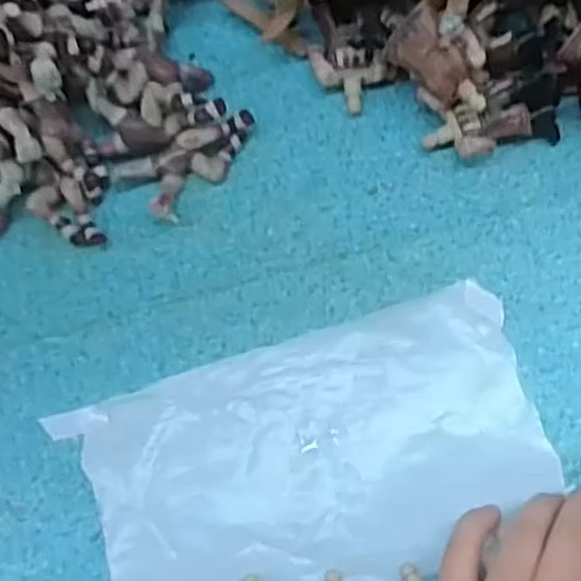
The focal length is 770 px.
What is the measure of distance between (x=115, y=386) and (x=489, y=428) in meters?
0.170

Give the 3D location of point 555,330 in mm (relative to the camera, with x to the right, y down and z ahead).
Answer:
(122, 18, 338)

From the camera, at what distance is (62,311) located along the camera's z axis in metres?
0.375

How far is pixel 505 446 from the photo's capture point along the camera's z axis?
32.6 cm

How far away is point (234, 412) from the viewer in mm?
350

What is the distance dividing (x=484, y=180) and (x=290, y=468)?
0.529 ft

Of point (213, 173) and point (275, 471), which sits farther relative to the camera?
point (213, 173)

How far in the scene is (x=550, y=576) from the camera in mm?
261

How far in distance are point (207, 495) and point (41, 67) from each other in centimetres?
19.1

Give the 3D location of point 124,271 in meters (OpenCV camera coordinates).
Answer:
(-0.073, -0.006, 0.376)

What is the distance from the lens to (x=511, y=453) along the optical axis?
1.065ft

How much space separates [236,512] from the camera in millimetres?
337

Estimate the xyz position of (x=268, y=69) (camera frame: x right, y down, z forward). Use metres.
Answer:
(-0.007, -0.104, 0.391)

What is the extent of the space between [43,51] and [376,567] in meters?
0.258

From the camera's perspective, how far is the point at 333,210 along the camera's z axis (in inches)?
14.50

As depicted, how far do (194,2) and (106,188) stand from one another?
4.07 inches

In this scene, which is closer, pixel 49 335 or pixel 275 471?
pixel 275 471

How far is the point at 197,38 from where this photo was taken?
0.400 m

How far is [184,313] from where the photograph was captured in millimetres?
367

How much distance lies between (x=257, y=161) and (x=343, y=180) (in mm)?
41
